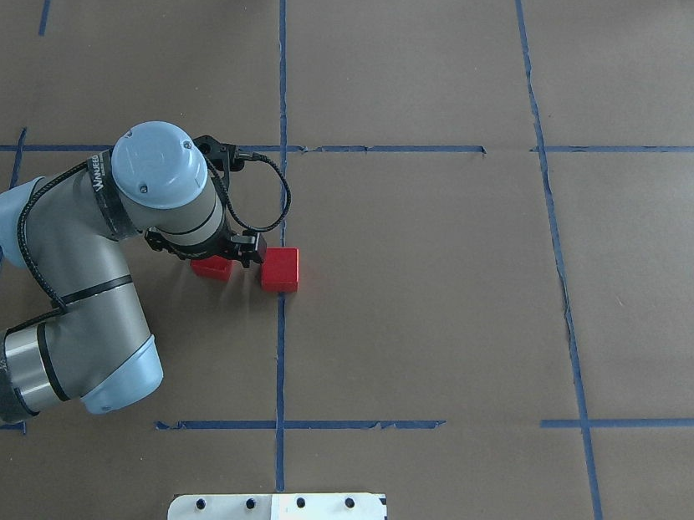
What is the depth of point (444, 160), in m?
0.89
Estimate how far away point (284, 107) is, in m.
0.93
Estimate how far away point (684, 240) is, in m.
0.85
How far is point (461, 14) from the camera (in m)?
0.99
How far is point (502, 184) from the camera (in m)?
0.88
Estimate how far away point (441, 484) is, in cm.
73.3
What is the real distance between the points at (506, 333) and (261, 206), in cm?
38.7
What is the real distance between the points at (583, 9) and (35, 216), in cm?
93.0
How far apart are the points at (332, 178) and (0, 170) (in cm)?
50.1
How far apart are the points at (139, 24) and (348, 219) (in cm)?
48.6
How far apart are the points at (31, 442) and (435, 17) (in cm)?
88.0
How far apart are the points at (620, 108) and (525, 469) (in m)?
0.57
